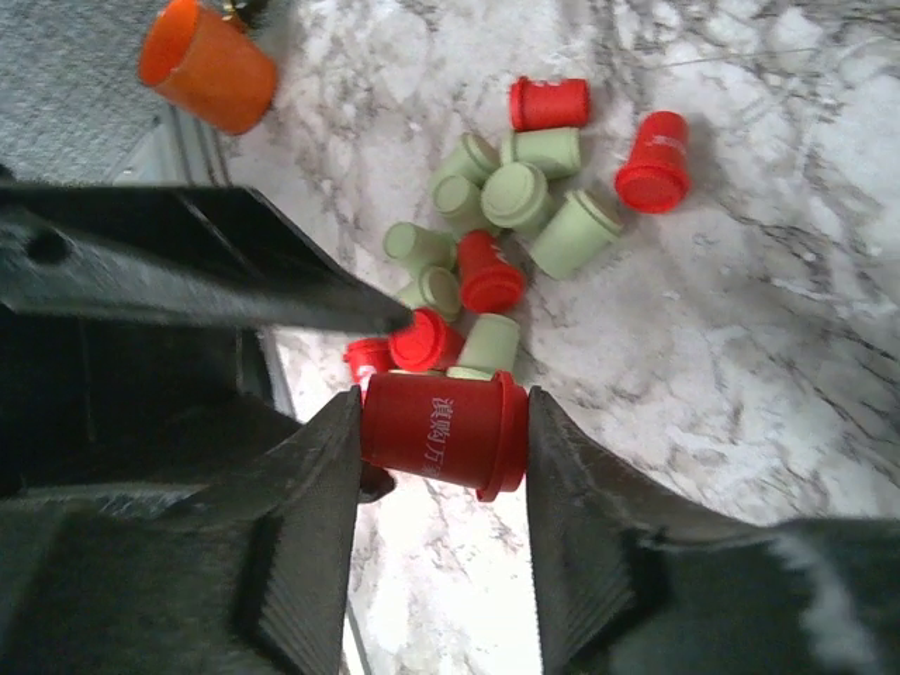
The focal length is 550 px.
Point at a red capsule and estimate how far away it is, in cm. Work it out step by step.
Position in the image: (436, 433)
Edges: (443, 376), (443, 481)
Size in pixels = 481 - 376 = 105 px
Real size ~ 2.7 cm
Depth = focal length * real size / size in pixels = 550 * 2.7 / 105 = 14.1 cm
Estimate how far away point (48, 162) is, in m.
0.610
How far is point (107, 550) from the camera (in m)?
0.041
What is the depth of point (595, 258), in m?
0.301
